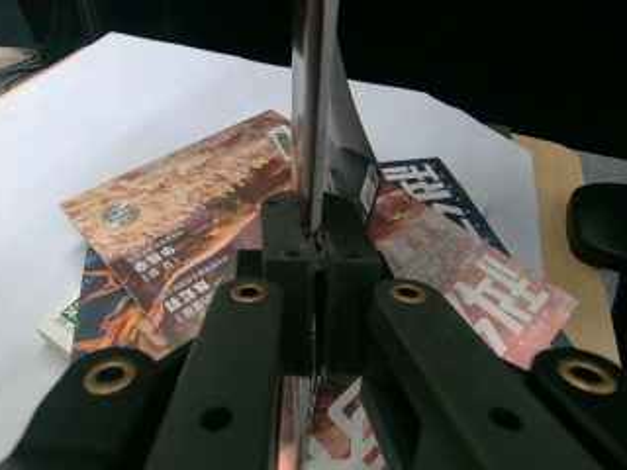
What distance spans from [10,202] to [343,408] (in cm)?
28.6

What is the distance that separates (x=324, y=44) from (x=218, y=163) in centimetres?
24.3

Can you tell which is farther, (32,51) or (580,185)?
(32,51)

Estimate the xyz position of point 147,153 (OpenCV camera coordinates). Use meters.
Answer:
(-0.144, -0.071, 0.358)

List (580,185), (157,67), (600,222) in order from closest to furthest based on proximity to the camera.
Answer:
(600,222) → (580,185) → (157,67)

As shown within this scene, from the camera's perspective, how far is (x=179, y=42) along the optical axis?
4.792ft

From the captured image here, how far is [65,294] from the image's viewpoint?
253 millimetres

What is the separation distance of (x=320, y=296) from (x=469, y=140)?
36.5 centimetres

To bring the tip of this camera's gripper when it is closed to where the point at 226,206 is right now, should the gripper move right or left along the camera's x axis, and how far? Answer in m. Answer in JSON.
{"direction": "left", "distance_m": 0.057}

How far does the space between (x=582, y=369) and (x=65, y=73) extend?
52.7 centimetres

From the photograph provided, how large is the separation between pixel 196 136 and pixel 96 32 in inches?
52.92

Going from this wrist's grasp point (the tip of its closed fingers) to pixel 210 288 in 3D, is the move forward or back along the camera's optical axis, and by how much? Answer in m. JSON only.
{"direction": "forward", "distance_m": 0.116}

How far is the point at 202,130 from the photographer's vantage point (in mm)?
390

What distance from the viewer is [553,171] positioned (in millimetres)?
424

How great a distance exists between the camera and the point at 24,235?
28.2 centimetres

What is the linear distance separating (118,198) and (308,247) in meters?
0.22

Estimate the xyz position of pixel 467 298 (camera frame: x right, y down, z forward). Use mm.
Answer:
(84, 35, 242)

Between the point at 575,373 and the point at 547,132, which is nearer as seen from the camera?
the point at 575,373

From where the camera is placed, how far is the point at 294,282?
3.32 inches

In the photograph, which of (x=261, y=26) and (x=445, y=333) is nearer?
(x=445, y=333)

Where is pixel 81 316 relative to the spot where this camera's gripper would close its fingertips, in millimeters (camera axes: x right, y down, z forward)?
(-123, 41, 103)

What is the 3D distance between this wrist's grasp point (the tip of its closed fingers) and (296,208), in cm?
1.2

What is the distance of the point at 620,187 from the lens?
375mm

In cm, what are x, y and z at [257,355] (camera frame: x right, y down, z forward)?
(-0.8, 1.7, 6.1)

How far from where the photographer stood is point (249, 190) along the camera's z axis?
0.948ft

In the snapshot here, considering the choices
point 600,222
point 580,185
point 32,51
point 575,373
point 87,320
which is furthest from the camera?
point 32,51

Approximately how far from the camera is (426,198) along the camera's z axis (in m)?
0.31
